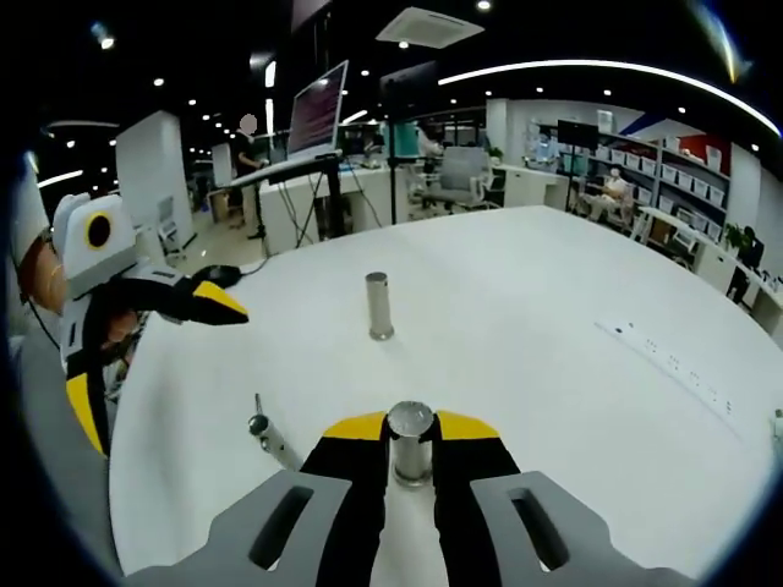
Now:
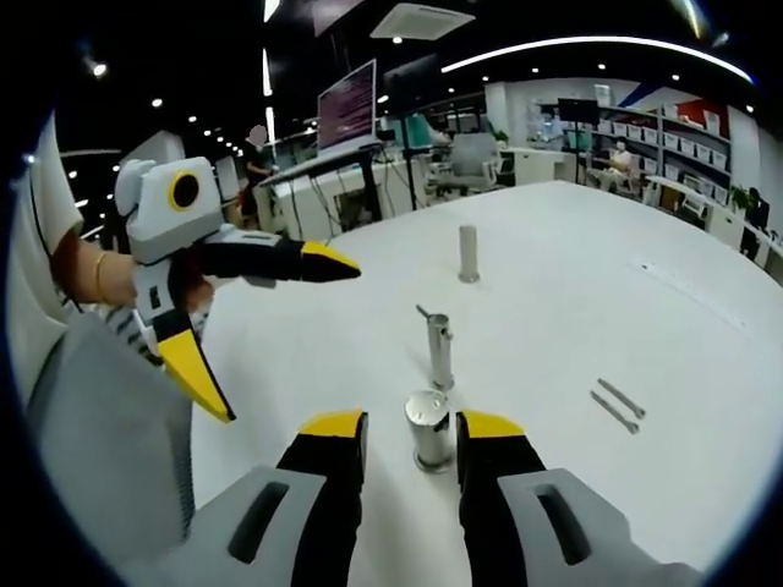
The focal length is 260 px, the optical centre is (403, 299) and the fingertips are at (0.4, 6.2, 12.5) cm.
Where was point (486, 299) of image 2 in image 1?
[405, 356]
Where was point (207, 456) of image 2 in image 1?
[128, 494]
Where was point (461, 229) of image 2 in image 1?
[369, 279]
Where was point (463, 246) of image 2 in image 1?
[371, 300]
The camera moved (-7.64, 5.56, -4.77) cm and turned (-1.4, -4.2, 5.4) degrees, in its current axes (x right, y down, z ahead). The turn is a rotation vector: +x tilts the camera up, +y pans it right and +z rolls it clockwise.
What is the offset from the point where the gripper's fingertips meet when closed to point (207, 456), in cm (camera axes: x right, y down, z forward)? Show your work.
In image 1: (128, 494)
Lens distortion: too large to triangulate
Depth ~ 13.7 cm
Right of the camera ~ -16.2 cm
Down from the camera ~ 13.0 cm
From the fingertips = (right, down, depth) - fingertips = (-16.2, 13.0, 13.7) - (0.4, 6.2, 12.5) = (-16.6, 6.8, 1.2) cm
Between the fingers? no
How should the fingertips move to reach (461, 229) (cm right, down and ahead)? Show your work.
In image 1: (369, 279)
Lens distortion: small
Without the rotation = (369, 279) rotated by (1.4, 4.2, -5.4) degrees = (386, 275)
Shift in x = 386 - 461 = -75 px
Pixels from centre = 386 - 403 = -17 px
Depth = (focal length * move right - pixels from centre * move ahead) / shift = (260 * (-7.64) - (-17) * (-4.77)) / (-75) = (-1986.4 - 81.09) / (-75) = -2067.49 / (-75) = 27.6 cm
Right of the camera ~ 6.4 cm
Down from the camera ~ -7.7 cm
From the fingertips = (right, down, depth) - fingertips = (6.4, -7.7, 27.6) - (0.4, 6.2, 12.5) = (6.0, -13.9, 15.1) cm
Between the fingers? no
